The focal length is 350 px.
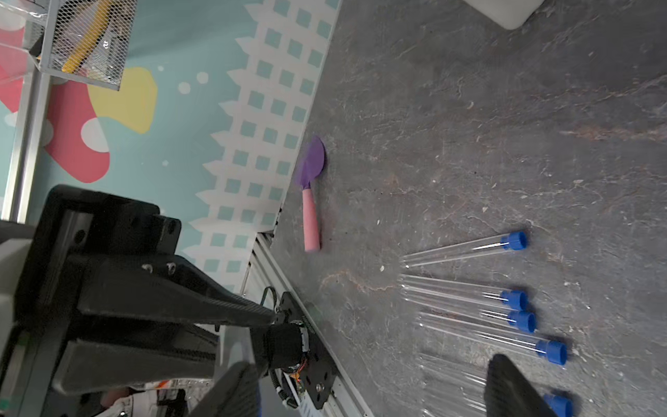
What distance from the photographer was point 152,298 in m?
0.161

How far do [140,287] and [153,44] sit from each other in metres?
0.594

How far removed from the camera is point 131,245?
199mm

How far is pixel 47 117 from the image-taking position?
0.600 m

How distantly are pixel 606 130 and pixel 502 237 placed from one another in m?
0.118

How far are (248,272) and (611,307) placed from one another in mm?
742

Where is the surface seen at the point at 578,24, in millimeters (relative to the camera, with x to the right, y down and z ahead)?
(219, -154, 285)

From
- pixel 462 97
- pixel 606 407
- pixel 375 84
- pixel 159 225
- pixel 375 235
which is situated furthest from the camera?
pixel 375 84

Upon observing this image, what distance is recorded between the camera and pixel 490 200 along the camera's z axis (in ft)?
1.111

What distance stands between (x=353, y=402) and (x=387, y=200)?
258 mm

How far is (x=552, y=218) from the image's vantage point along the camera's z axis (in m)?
0.287

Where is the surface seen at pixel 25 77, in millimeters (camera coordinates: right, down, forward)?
(-451, -182, 553)

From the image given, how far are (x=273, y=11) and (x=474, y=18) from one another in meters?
0.443

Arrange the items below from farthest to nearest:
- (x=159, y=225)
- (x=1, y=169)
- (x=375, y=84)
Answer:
(x=1, y=169) → (x=375, y=84) → (x=159, y=225)

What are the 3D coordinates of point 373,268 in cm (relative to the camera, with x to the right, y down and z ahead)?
(5.7, 7.6, 48.2)

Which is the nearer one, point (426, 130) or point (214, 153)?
point (426, 130)

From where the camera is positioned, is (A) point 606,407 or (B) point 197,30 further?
(B) point 197,30

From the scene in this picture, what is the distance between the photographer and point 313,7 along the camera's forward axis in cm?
71.6

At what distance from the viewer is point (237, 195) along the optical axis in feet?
2.594

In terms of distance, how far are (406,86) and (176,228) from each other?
35.7 centimetres

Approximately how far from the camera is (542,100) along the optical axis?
30.5 centimetres

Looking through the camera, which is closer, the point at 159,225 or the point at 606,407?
the point at 159,225

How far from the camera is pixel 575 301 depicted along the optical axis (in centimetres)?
26.5
